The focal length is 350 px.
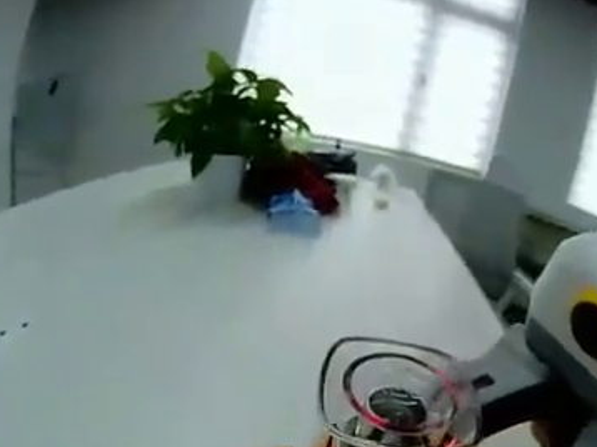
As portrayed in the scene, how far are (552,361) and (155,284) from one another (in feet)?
1.48

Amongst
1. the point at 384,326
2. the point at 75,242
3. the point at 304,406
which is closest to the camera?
the point at 304,406

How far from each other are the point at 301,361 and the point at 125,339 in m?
0.19

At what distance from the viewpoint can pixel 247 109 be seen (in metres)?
0.83

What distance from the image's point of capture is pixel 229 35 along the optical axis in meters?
2.05

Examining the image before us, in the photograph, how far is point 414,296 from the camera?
509 mm

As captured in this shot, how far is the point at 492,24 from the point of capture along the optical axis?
69.35 inches

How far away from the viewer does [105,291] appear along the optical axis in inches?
16.28

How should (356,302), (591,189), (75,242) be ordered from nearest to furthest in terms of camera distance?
(356,302), (75,242), (591,189)

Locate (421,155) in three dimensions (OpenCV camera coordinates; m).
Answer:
(0.738, -0.442, 2.083)

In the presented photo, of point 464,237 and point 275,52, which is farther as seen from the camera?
point 275,52

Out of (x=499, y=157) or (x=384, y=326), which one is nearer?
(x=384, y=326)

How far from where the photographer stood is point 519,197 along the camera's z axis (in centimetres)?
133.3

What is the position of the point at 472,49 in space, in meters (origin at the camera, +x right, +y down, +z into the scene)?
(1.010, -1.168, 1.848)

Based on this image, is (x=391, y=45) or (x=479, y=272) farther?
(x=391, y=45)

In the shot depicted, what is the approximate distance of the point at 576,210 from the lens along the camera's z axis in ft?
6.03

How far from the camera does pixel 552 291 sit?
9.7 centimetres

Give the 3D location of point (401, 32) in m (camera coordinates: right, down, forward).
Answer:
(0.564, -1.228, 1.916)

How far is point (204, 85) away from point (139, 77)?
20.73 inches

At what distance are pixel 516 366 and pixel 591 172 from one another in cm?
249.6

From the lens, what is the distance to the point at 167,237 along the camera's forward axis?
621 millimetres

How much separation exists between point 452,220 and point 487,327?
1.01 metres

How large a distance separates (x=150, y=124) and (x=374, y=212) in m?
1.85
